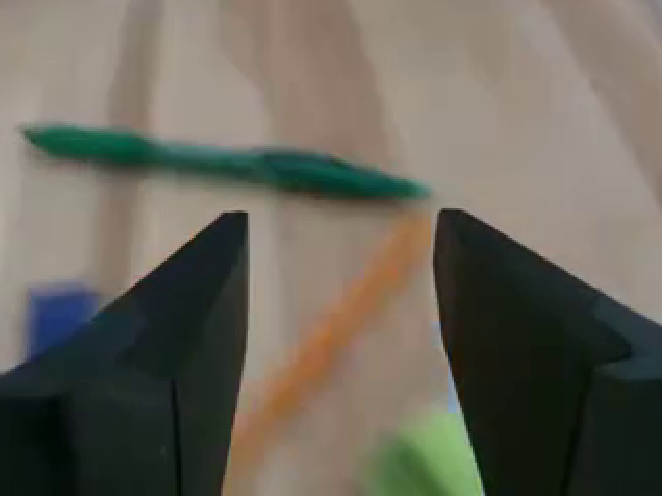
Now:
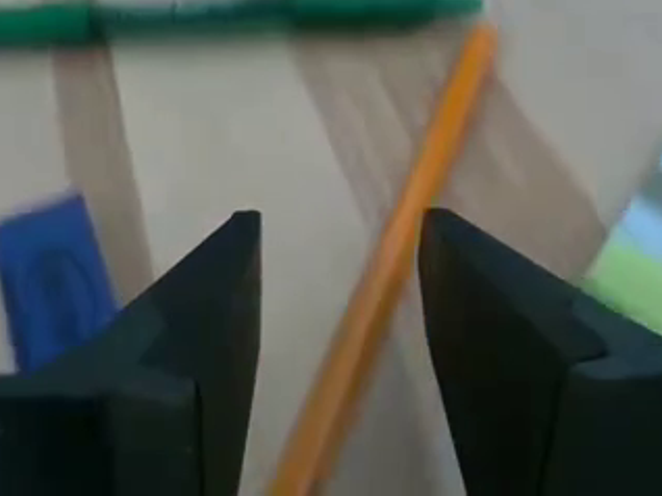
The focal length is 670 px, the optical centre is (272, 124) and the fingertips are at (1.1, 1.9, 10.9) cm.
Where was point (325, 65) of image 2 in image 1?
[294, 222]
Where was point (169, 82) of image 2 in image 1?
[180, 212]
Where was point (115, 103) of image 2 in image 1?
[137, 220]
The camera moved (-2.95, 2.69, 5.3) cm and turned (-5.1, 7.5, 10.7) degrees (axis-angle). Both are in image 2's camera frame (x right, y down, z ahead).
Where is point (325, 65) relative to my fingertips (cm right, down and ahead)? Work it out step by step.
Match in image 1: (294, 222)
Lens distortion: small
Corrected for the turn = (294, 222) rotated by (5.1, -7.5, -10.7) degrees = (219, 165)
Shift in x = 219 - 325 = -106 px
Pixels from centre = 219 - 272 = -53 px
Depth = (focal length × move right - pixels from centre × move ahead) / shift = (670 × (-2.95) - (-53) × 5.3) / (-106) = (-1976.5 - (-280.9)) / (-106) = -1695.6 / (-106) = 16.0 cm
Right of the camera = (x - centre x) × depth / focal length = (325 - 272) × 16.0 / 670 = 1.3 cm
Down from the camera = (y - centre y) × depth / focal length = (65 - 124) × 16.0 / 670 = -1.4 cm
Offset = (right, down, depth) - fingertips = (1.3, -1.4, 16.0) - (1.1, 1.9, 10.9) = (0.2, -3.3, 5.1) cm
Between the fingers? no
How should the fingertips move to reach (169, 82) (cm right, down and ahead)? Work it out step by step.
Match in image 1: (180, 212)
Lens distortion: small
Corrected for the turn = (180, 212) rotated by (5.1, -7.5, -10.7) degrees = (103, 178)
Shift in y = 178 - 82 = 96 px
Pixels from centre = 178 - 124 = 54 px
Depth = (focal length × move down - pixels from centre × move ahead) / shift = (670 × 2.69 - 54 × 5.3) / 96 = (1802.3 - 286.2) / 96 = 1516.1 / 96 = 15.8 cm
Right of the camera = (x - centre x) × depth / focal length = (169 - 272) × 15.8 / 670 = -2.4 cm
Down from the camera = (y - centre y) × depth / focal length = (82 - 124) × 15.8 / 670 = -1.0 cm
Offset = (right, down, depth) - fingertips = (-2.4, -1.0, 15.8) - (1.1, 1.9, 10.9) = (-3.5, -2.9, 4.9) cm
Between the fingers? no
